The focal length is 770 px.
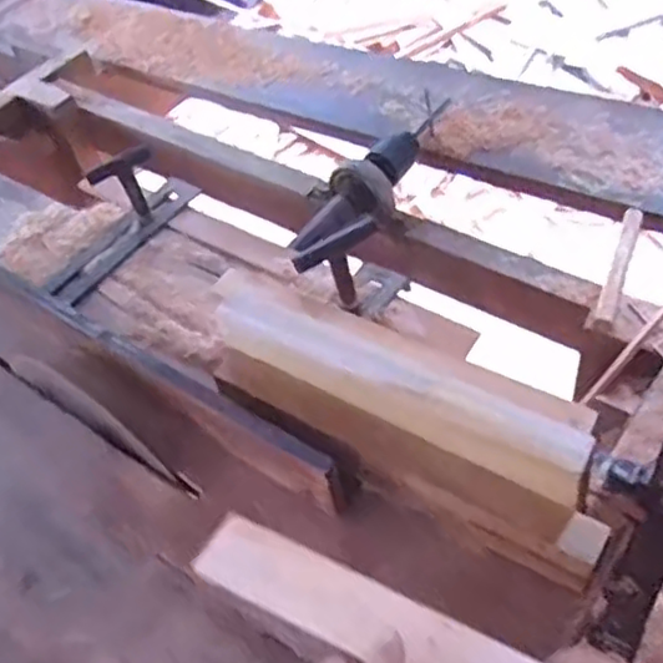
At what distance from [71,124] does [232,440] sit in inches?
33.53

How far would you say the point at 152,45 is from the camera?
1.44 meters

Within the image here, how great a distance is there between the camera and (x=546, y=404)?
2.191 ft

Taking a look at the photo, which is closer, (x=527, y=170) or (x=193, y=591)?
(x=193, y=591)

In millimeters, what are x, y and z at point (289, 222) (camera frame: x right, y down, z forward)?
(-65, -170, 1202)

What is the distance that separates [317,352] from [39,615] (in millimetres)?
345

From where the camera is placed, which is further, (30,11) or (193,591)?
(30,11)

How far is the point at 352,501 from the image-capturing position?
2.383ft

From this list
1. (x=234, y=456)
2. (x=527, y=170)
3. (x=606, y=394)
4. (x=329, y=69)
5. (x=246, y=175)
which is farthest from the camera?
(x=329, y=69)

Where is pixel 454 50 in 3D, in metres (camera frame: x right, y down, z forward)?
(0.344, -0.786, 2.161)

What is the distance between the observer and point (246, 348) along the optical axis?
76.4 centimetres

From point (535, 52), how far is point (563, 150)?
1.12 meters

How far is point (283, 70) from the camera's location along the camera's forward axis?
4.461 ft

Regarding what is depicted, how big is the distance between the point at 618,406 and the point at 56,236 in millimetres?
727

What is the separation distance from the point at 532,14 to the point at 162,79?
1.17 metres

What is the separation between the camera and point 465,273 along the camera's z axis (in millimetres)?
1035

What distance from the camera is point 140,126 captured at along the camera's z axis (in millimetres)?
1266

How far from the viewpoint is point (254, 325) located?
29.23 inches

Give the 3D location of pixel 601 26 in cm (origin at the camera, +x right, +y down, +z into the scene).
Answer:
(71.4, -80.6, 203.9)

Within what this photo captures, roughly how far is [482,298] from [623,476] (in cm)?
40.1

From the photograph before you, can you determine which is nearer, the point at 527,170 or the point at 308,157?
the point at 527,170

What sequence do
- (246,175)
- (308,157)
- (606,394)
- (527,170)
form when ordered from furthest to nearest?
1. (308,157)
2. (246,175)
3. (527,170)
4. (606,394)

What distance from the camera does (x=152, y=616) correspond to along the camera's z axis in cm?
68.8
